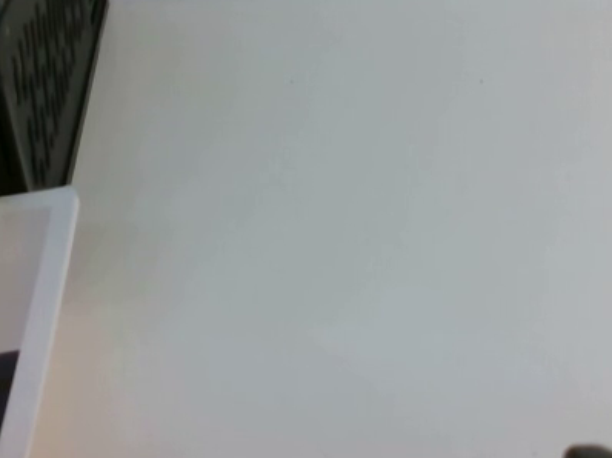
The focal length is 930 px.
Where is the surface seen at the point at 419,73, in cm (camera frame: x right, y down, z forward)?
(6.0, -8.3, 50.7)

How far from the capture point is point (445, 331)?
0.36m

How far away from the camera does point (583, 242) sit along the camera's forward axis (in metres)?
0.40

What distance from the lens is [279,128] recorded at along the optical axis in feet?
1.53

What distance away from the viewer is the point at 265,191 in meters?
0.42

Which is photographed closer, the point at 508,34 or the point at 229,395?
the point at 229,395

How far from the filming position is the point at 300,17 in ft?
1.83

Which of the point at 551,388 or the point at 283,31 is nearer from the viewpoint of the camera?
the point at 551,388

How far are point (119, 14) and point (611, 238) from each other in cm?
31.7

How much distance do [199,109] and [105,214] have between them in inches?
3.69

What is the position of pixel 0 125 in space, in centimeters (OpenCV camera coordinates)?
(-10.8, -3.7, 32.6)

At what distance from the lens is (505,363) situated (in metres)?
0.34

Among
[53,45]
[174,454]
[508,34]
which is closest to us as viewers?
[174,454]

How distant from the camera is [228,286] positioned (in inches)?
14.72

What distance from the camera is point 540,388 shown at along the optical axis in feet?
1.10

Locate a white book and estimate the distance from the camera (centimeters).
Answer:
(19, 383), 27.1 centimeters

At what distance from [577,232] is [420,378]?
0.11 metres

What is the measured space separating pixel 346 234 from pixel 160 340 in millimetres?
97
